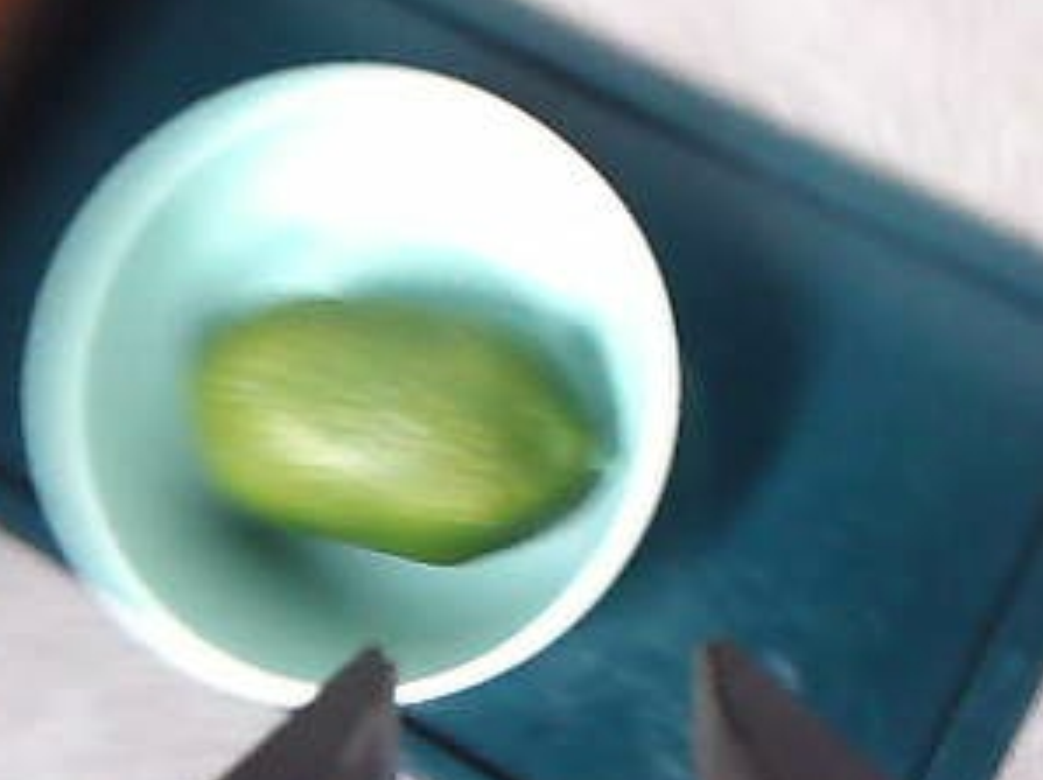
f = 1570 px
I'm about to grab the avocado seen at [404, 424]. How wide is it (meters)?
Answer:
About 0.047 meters
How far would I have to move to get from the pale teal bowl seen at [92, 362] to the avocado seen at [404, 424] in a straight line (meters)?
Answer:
About 0.064 meters
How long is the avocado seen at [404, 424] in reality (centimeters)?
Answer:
About 8.1 centimeters
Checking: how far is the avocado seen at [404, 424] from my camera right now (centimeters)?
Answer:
About 29.2 centimeters
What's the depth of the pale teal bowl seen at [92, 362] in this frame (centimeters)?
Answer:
About 30.5 centimeters
